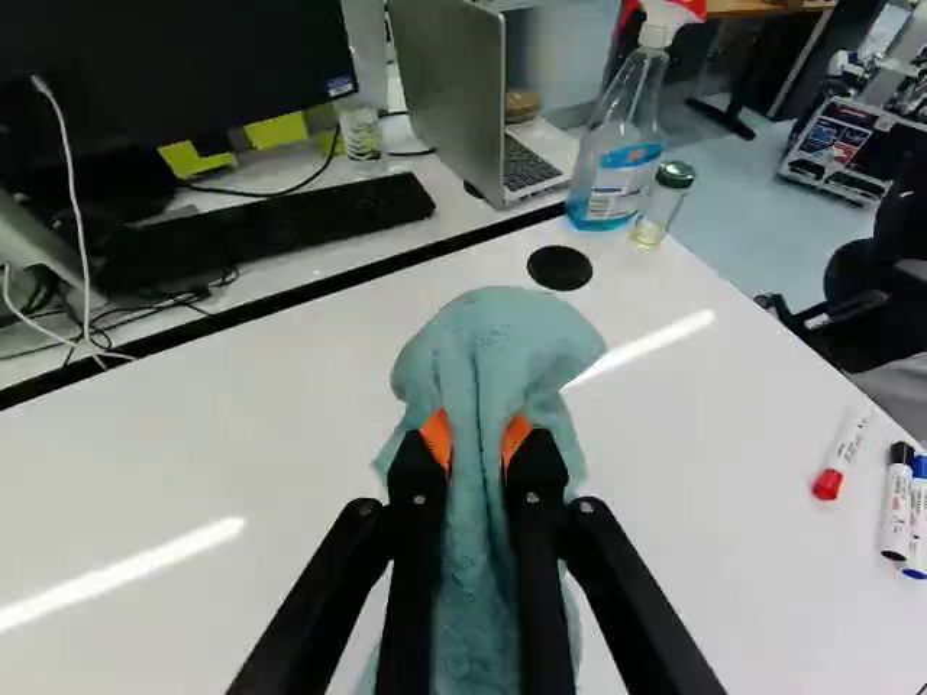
Determine the physical width of the black disc at (561, 268). Roughly is fine.
=> It measures about 9 cm.
Roughly how far is the black disc at (561, 268) from the keyboard at (165, 254) in the actual scene? Roughly is fine.
=> It comes to 53 cm.
Looking at this photo, what's the depth of the keyboard at (165, 254)? Roughly is fine.
=> Its depth is about 45 cm.
